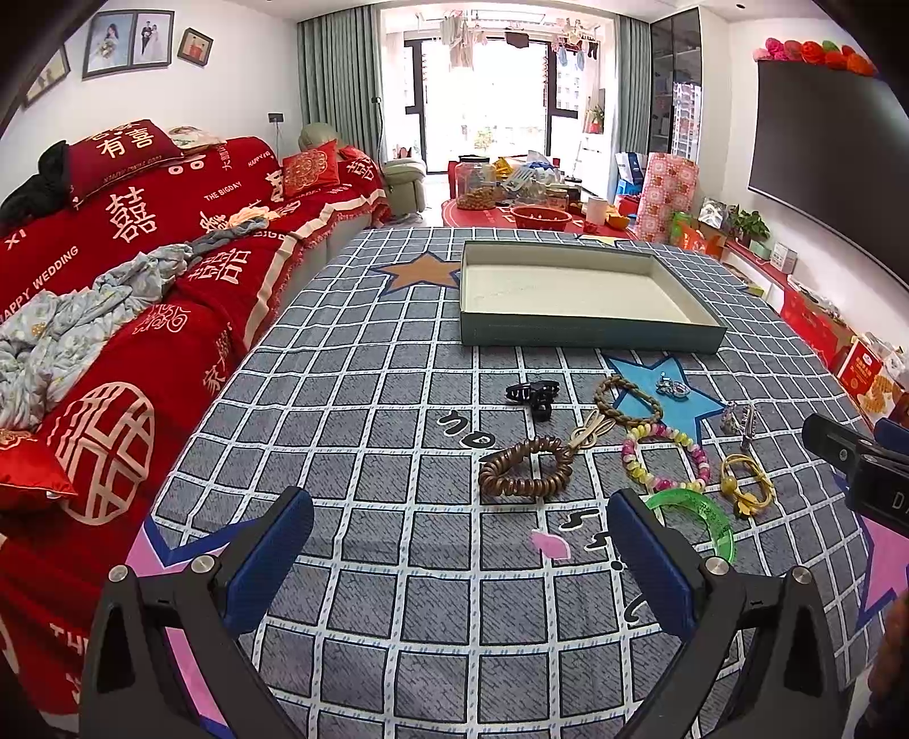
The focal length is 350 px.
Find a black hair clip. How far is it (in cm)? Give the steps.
Pixel: (538, 393)
Endpoints: (510, 400), (553, 400)
Apparent span = 553 - 510 = 43 px
Real span ≈ 3.3 cm
Distance = focal length · real span / apparent span = 350 · 3.3 / 43 = 26.9 cm
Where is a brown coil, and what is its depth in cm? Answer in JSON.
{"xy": [493, 483], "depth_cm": 19.8}
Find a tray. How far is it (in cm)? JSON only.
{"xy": [525, 293], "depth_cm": 39.9}
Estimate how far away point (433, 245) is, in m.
0.553
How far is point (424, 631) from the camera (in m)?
0.144
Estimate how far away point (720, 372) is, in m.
0.292
